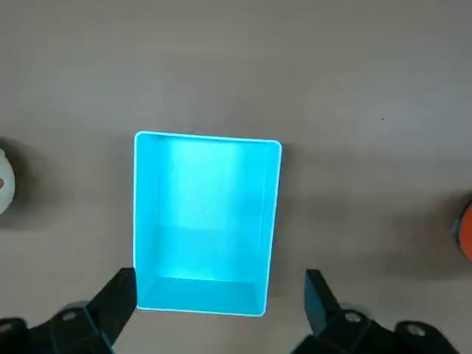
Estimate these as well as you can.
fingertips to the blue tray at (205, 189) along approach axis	43.0 cm
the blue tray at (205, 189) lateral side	left
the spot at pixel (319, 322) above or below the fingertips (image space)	below
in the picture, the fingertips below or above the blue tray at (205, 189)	below
